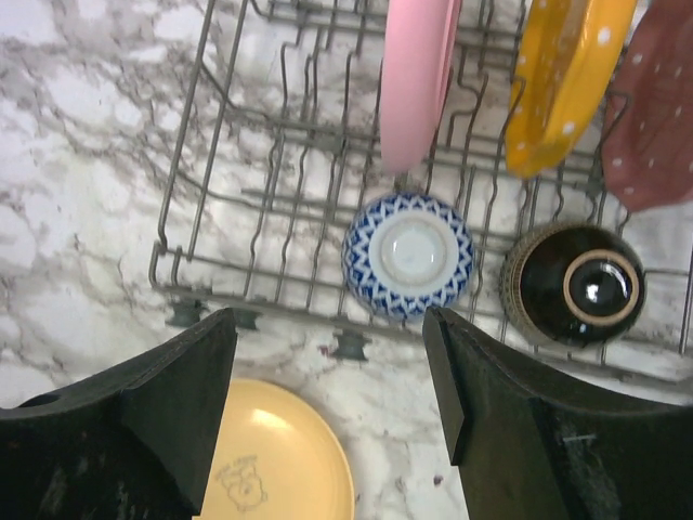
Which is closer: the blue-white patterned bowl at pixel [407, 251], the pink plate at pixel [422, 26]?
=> The pink plate.
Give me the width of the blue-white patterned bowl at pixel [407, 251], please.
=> Roughly 10.5 centimeters.
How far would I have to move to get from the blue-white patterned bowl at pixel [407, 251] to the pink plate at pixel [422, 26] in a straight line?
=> Roughly 15.4 centimeters.
